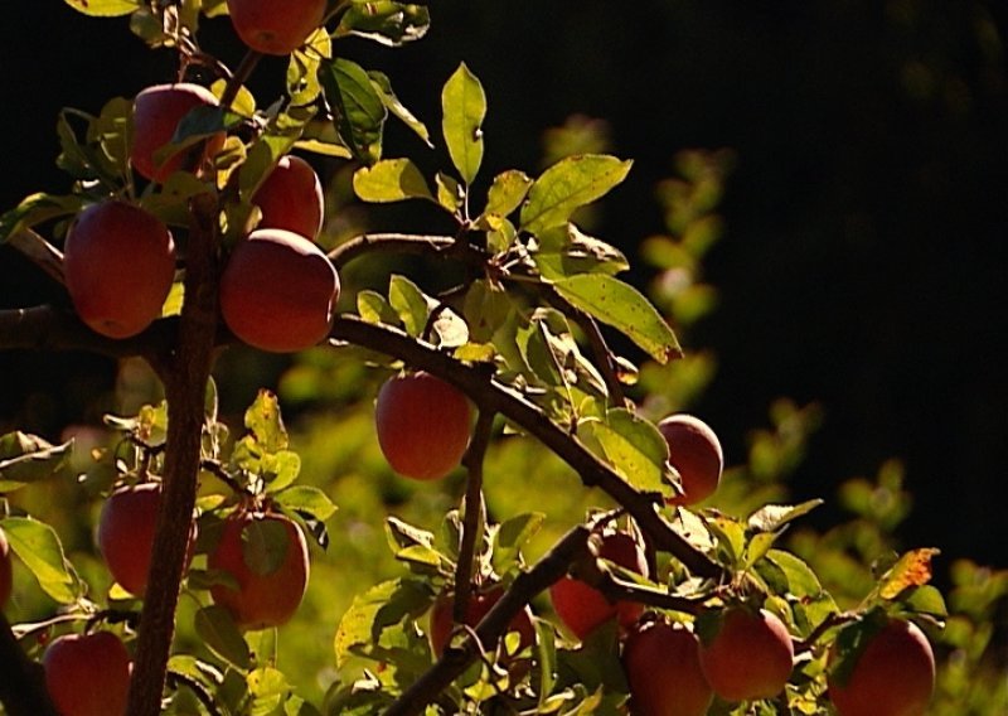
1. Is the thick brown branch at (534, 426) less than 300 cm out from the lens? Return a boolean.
True
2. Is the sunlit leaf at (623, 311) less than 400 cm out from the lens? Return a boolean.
True
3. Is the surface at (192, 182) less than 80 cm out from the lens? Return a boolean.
False
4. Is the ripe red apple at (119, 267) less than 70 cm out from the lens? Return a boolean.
False
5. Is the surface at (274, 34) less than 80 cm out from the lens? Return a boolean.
False
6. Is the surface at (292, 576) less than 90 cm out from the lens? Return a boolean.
False
